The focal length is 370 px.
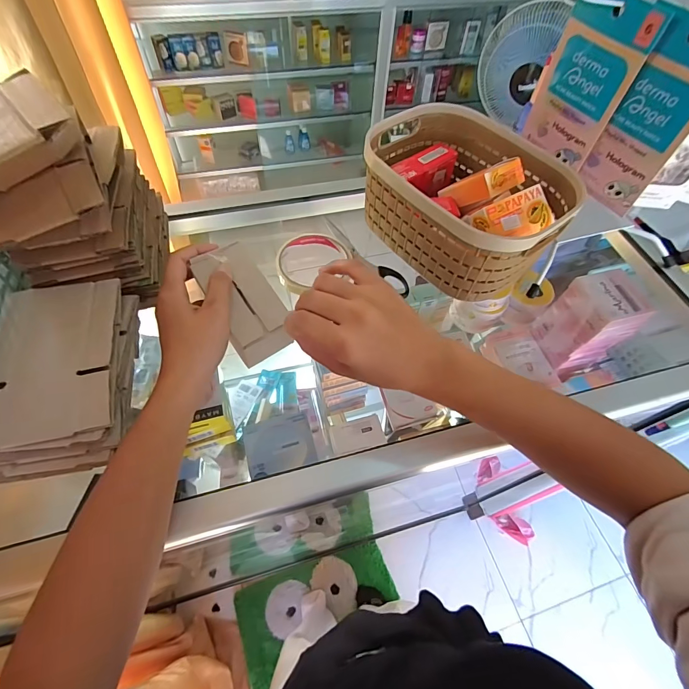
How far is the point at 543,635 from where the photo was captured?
1175mm

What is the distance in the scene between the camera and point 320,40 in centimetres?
145.0

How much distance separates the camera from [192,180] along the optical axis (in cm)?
181.2

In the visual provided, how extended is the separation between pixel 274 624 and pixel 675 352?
1.16 m

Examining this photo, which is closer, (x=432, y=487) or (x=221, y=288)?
(x=221, y=288)

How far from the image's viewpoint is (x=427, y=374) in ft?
0.90

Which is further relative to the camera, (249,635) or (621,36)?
(249,635)

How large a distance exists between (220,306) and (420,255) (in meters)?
0.22

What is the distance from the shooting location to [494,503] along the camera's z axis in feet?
3.60

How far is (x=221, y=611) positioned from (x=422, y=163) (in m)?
1.26

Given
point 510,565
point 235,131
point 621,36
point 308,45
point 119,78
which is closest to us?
point 621,36

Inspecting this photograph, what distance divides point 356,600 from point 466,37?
83.42 inches

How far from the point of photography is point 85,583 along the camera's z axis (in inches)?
8.91

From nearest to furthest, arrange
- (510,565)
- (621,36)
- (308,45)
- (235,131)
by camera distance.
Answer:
(621,36)
(510,565)
(308,45)
(235,131)

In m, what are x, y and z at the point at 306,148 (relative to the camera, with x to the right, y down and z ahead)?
(-0.180, -0.922, 1.758)

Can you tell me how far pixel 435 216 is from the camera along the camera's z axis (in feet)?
1.16

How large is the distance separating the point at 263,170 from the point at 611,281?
1.63 metres

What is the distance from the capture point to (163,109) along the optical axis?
158.8 cm

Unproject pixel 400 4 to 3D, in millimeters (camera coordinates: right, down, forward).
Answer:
(208, -1260, 1382)

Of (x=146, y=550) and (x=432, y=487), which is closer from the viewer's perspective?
(x=146, y=550)

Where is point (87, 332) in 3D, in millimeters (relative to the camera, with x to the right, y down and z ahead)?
(-220, -10, 318)

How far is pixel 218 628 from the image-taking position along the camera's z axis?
106.7cm

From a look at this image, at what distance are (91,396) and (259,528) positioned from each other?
1.01 meters
